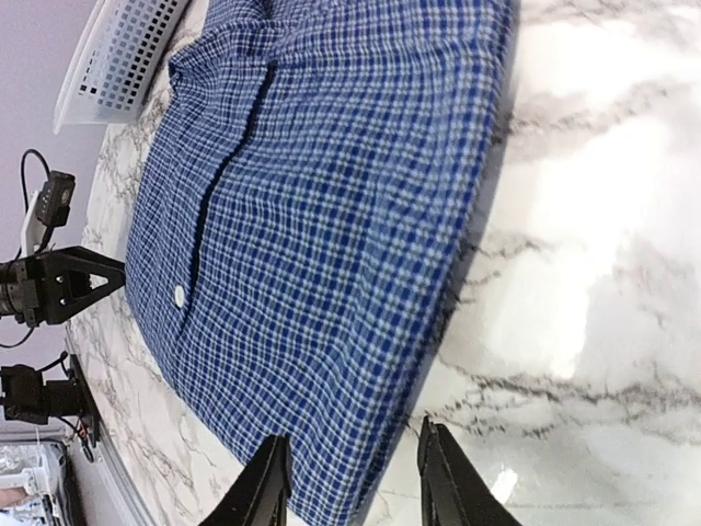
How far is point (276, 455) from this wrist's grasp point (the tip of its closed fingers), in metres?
0.020

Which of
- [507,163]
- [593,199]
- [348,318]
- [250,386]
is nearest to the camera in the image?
[593,199]

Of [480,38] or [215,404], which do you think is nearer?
[480,38]

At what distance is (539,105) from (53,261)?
37.5cm

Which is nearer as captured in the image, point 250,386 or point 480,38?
point 480,38

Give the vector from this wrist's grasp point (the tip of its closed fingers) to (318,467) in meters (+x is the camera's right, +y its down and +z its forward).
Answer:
(-0.011, 0.034, 0.046)

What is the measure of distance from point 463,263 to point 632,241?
0.062 metres

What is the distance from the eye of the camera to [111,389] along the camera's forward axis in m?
0.397

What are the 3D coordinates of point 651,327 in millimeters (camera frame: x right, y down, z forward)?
(97, 21, 89)

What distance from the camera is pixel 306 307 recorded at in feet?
0.523

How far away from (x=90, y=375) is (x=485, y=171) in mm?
600

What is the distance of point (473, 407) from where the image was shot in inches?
4.93

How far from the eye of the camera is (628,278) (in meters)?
0.096

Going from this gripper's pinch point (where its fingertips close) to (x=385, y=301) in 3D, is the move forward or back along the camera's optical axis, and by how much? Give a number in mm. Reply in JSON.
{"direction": "forward", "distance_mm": 33}

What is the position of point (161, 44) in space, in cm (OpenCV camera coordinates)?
(-22.5, -27.0, 38.3)

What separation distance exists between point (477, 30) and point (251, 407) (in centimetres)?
19.4

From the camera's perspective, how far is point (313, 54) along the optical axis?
0.562ft

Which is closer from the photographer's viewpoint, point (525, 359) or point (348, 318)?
point (525, 359)

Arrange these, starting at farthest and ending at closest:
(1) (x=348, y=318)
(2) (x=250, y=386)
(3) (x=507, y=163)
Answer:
1. (2) (x=250, y=386)
2. (1) (x=348, y=318)
3. (3) (x=507, y=163)

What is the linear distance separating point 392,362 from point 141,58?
45.6cm

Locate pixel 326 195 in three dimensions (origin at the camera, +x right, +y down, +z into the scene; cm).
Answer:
(-0.6, -2.7, 15.4)

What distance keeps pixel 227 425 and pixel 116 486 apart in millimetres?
395

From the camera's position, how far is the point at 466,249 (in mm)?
135

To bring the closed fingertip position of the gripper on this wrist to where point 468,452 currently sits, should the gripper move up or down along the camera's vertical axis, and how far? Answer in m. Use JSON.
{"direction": "down", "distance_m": 0.020}

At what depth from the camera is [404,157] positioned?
135 millimetres

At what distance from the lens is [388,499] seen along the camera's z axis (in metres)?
0.141

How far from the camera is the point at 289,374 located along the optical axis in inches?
6.60
